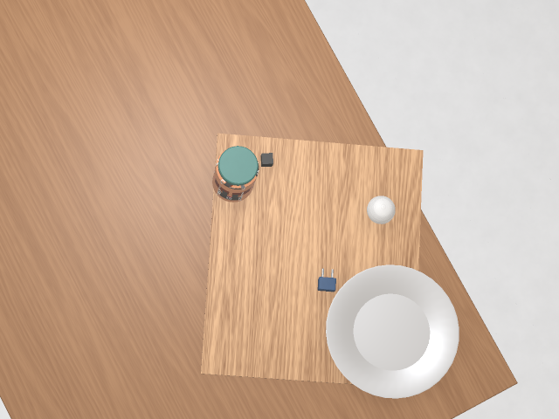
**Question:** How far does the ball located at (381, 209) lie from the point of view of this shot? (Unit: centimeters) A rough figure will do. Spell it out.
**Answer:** three hundred twenty-nine centimetres

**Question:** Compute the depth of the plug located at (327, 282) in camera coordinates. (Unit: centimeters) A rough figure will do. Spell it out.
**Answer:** three hundred twenty-eight centimetres

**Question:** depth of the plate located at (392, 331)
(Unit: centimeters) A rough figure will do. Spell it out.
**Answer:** three hundred twenty-nine centimetres

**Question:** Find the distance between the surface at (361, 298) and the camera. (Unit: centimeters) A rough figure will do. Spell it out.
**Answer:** three hundred twenty-nine centimetres

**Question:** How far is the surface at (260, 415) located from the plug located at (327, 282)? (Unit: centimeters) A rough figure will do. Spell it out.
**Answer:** twenty-nine centimetres

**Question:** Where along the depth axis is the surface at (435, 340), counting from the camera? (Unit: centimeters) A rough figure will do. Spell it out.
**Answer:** three hundred twenty-nine centimetres

